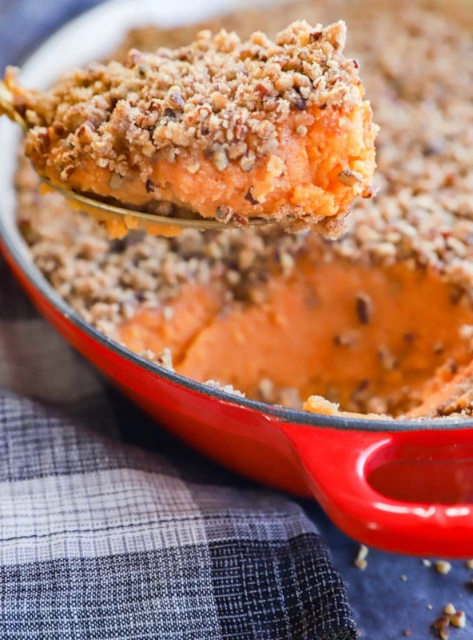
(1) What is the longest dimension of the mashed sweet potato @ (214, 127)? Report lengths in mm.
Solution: 90mm
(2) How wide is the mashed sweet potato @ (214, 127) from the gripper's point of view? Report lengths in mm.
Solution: 48mm
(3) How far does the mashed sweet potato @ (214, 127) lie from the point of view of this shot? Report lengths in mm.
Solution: 291mm
